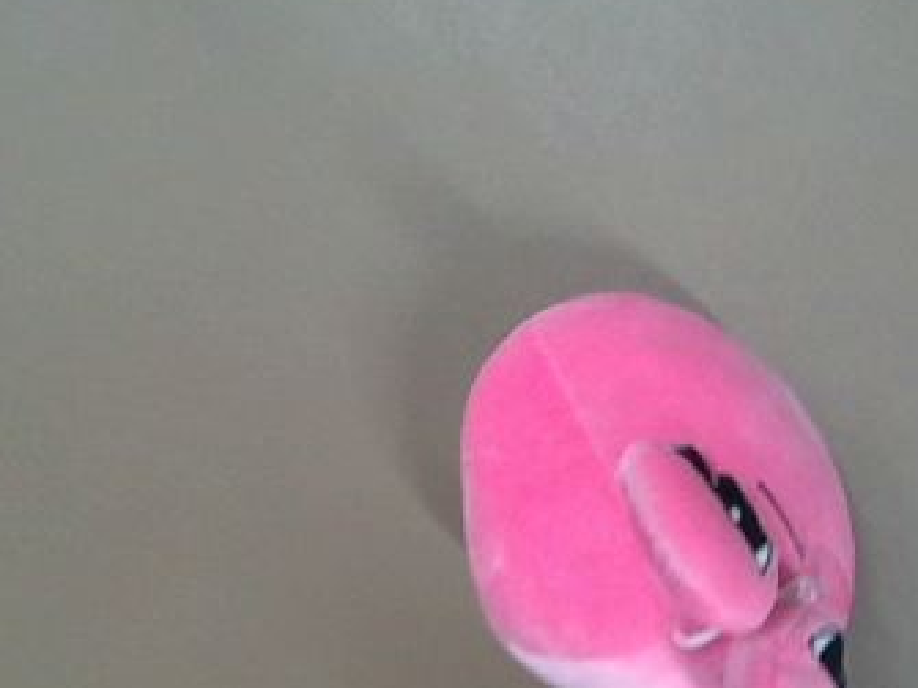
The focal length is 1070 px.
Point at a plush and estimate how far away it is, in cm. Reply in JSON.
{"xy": [653, 500], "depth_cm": 30.6}
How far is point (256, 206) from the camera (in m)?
0.474
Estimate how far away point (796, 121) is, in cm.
43.7
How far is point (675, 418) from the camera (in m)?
0.350
